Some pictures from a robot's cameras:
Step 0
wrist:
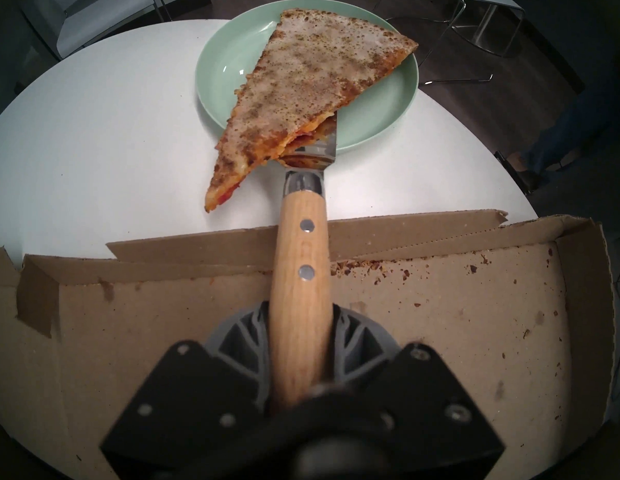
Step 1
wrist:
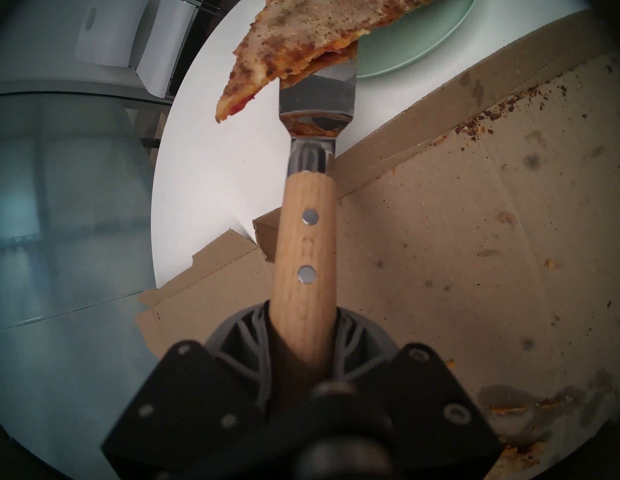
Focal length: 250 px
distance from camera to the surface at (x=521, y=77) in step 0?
119.6 cm.

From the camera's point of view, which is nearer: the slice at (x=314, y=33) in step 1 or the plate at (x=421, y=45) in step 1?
The slice.

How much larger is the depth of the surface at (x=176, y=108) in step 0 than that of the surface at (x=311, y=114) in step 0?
5.2 cm.

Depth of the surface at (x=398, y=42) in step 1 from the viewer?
16.8 cm.

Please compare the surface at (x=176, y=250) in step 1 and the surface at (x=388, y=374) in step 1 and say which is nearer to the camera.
The surface at (x=388, y=374) in step 1.

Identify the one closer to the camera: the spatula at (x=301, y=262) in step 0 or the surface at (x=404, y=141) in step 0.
The spatula at (x=301, y=262) in step 0.

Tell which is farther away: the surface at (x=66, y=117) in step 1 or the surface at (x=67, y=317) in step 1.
The surface at (x=66, y=117) in step 1.

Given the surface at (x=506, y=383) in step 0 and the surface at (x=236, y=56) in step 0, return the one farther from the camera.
The surface at (x=236, y=56) in step 0.

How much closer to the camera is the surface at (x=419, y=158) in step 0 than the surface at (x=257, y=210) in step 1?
10.6 cm.

